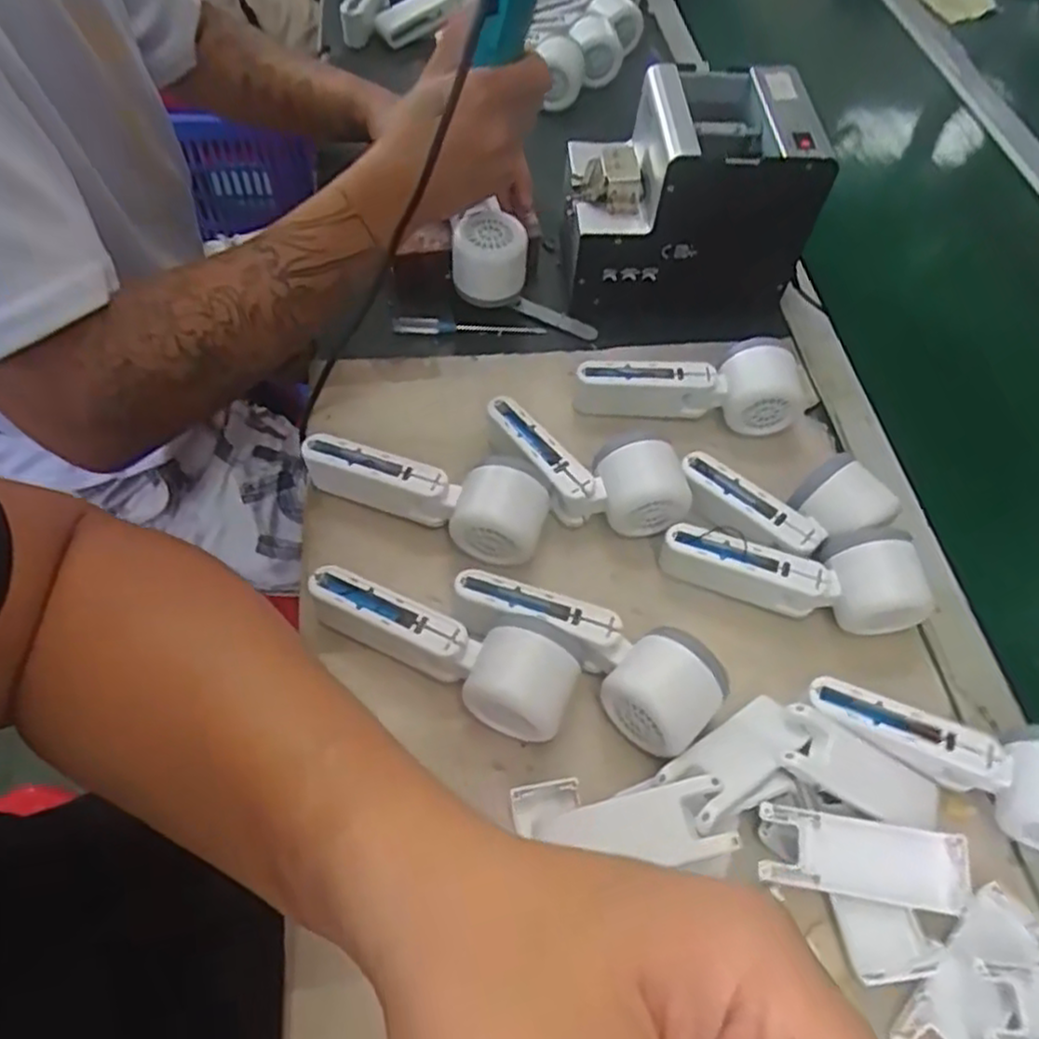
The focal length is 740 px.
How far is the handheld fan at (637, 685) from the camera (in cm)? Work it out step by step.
Edges: (462, 570), (697, 738)
True size across the line of sight ~ 17.3 cm
Apparent size = sqrt((697 - 462)**2 + (738 - 570)**2) = 289 px
Distance = focal length * true size / apparent size = 740 * 17.3 / 289 = 44.3 cm
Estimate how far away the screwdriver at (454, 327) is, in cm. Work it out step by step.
Edges: (391, 325), (546, 330)
True size across the line of sight ~ 13.0 cm
Apparent size = sqrt((546 - 391)**2 + (330 - 325)**2) = 155 px
Distance = focal length * true size / apparent size = 740 * 13.0 / 155 = 62.1 cm
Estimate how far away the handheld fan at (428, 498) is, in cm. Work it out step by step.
Edges: (301, 450), (546, 519)
True size across the line of sight ~ 17.2 cm
Apparent size = sqrt((546 - 301)**2 + (519 - 450)**2) = 255 px
Distance = focal length * true size / apparent size = 740 * 17.2 / 255 = 49.9 cm
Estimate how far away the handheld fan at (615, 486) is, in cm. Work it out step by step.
Edges: (497, 439), (691, 494)
True size across the line of sight ~ 13.9 cm
Apparent size = sqrt((691 - 497)**2 + (494 - 439)**2) = 202 px
Distance = focal length * true size / apparent size = 740 * 13.9 / 202 = 50.9 cm
